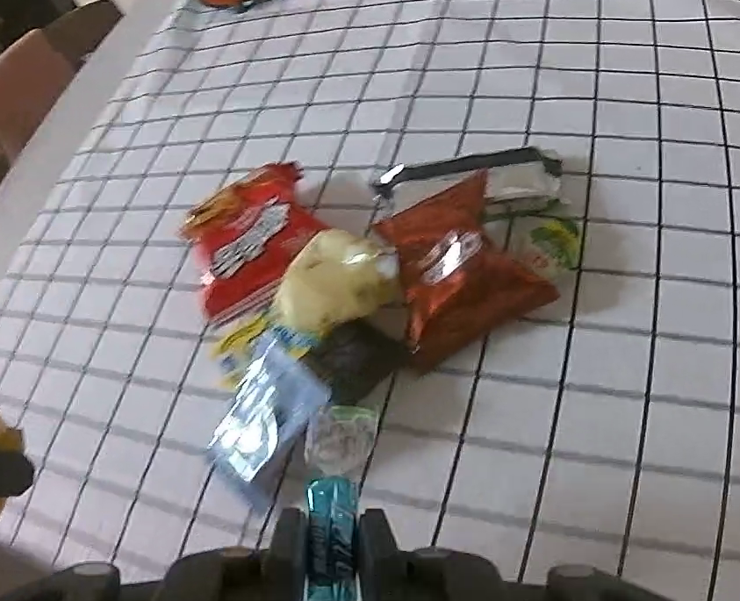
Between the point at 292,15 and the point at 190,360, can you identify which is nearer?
the point at 190,360

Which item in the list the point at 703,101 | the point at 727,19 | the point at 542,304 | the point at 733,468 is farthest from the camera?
the point at 727,19

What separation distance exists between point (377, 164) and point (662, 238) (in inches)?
8.27

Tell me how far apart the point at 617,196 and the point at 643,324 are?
95 millimetres

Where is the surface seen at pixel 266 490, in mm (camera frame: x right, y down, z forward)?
(-57, 104, 346)

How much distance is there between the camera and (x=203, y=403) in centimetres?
40.3

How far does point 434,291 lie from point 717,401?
0.543 feet

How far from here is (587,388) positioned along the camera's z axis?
0.333 metres

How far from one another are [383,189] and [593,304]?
0.162 m

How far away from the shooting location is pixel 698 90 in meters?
0.426

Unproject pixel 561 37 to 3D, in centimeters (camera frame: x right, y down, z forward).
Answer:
(16.0, -22.2, 49.9)

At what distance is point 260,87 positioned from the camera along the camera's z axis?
1.903 ft

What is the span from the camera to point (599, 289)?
364 mm

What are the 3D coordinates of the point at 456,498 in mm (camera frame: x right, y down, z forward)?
(45, 101, 323)

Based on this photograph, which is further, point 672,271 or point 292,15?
point 292,15

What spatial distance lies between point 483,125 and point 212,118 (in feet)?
0.833

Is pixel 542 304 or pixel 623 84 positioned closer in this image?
pixel 542 304

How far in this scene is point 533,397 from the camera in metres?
0.341

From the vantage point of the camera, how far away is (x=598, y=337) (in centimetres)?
34.8

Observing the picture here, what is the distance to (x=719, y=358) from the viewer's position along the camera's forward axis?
318 millimetres

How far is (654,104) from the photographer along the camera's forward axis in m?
0.431

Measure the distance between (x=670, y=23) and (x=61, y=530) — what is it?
60.8cm

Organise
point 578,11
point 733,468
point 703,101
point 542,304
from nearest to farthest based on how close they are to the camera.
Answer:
point 733,468 < point 542,304 < point 703,101 < point 578,11
